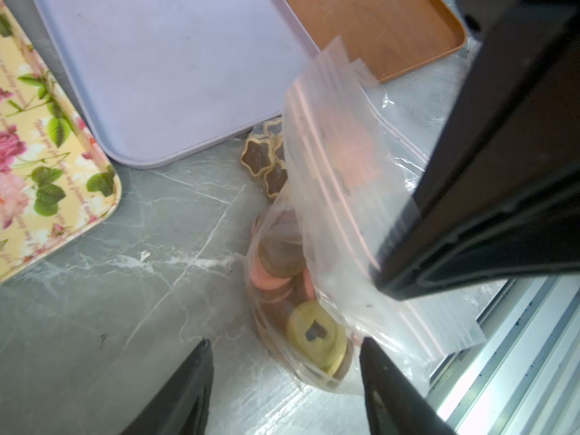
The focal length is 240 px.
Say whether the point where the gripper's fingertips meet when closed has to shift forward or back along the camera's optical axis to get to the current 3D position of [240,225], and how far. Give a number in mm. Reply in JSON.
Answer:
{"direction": "forward", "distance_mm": 101}

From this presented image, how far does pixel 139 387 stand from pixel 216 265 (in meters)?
0.083

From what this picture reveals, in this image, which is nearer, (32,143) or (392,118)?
(32,143)

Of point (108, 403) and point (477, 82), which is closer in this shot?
point (477, 82)

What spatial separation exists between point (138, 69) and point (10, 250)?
162mm

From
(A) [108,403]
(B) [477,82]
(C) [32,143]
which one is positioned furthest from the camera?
(C) [32,143]

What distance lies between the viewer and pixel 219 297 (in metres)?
0.179

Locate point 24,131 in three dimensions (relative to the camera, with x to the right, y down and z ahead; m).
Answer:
(-0.198, -0.060, 0.179)

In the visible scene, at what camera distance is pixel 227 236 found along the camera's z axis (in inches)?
7.57

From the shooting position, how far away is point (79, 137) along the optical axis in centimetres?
18.4

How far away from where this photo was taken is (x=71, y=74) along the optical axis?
200 millimetres

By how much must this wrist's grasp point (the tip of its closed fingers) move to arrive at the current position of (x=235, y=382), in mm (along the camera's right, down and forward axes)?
(-36, 55, 70)

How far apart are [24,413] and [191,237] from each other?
12.7 centimetres

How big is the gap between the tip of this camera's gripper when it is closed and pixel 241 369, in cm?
9.4

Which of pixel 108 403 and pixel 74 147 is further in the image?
pixel 74 147

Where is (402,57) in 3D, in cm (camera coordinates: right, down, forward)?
(13.8, -18.3, 29.4)

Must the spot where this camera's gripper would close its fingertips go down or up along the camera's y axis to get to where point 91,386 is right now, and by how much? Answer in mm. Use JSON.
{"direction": "down", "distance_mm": 48}

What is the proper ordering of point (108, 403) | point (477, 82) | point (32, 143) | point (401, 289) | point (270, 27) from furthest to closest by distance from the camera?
point (270, 27), point (32, 143), point (108, 403), point (401, 289), point (477, 82)

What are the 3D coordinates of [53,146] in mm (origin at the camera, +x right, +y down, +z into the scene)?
(-178, -50, 181)

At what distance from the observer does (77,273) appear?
16.4 cm

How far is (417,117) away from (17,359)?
382mm

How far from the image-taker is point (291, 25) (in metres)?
0.268

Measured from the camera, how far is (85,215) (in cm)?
17.3

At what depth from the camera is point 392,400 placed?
6.6 cm

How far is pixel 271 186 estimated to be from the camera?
20.5 cm

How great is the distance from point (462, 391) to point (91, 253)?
0.298 metres

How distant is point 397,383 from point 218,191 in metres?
0.172
